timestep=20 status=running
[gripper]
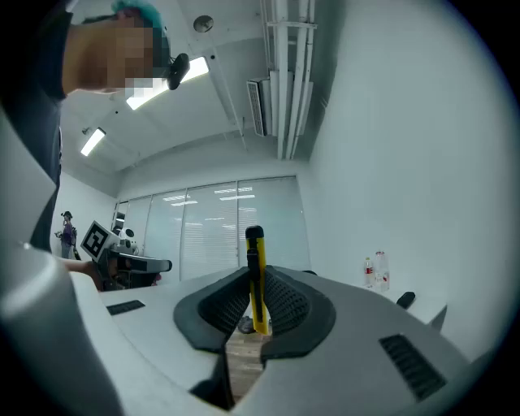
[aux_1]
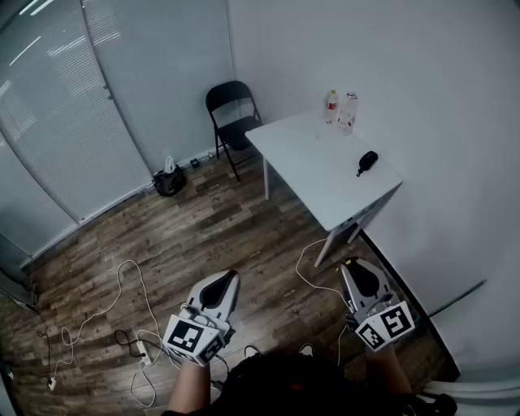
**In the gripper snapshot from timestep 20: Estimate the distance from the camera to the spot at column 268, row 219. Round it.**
Roughly 7 ft

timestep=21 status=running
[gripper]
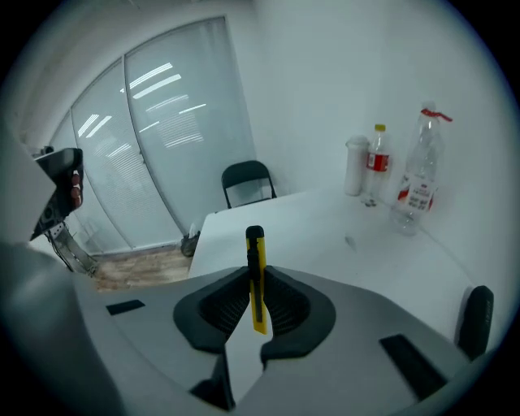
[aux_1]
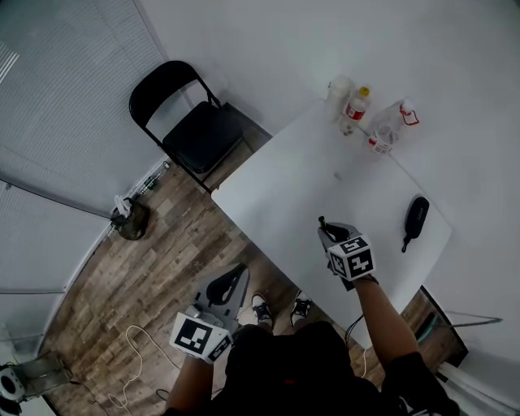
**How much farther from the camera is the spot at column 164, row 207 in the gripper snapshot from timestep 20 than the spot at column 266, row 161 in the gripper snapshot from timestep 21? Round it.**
4 ft

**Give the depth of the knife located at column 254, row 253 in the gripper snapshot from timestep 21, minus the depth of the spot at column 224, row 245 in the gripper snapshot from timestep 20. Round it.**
-6 ft

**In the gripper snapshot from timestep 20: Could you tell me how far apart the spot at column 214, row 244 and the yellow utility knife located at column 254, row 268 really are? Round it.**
Roughly 7 ft

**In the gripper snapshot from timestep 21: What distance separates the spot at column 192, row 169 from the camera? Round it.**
Roughly 4 ft

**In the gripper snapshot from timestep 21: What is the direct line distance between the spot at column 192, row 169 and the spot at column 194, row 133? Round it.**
Roughly 1 ft

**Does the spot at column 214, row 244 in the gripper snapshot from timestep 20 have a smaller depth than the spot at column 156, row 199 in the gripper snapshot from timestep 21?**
No

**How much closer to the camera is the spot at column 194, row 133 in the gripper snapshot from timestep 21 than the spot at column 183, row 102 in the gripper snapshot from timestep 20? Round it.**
2 ft

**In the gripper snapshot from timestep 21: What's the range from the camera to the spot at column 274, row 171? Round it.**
Roughly 4 ft

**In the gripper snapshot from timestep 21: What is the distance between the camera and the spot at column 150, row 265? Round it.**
Roughly 4 ft

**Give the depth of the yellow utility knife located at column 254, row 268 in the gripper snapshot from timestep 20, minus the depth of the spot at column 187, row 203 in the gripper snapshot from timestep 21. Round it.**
-4 ft

